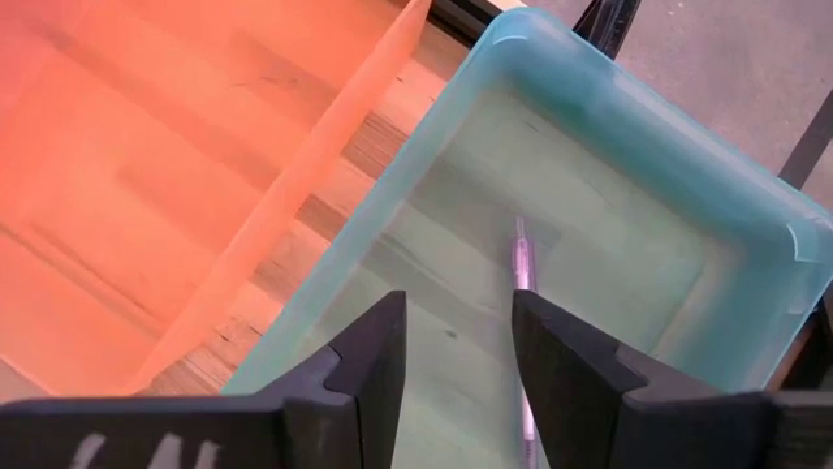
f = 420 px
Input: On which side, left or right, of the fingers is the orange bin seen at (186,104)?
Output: I'm going with left.
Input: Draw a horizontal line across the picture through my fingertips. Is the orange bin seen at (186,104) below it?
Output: No.
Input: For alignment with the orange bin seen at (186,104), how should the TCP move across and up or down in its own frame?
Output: Shift 15.0 centimeters left and 4.1 centimeters up.
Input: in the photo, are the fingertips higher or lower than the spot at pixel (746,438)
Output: In the photo, the fingertips appear higher than the spot at pixel (746,438).
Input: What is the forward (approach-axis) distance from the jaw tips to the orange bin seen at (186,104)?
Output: Around 15.9 centimeters forward.
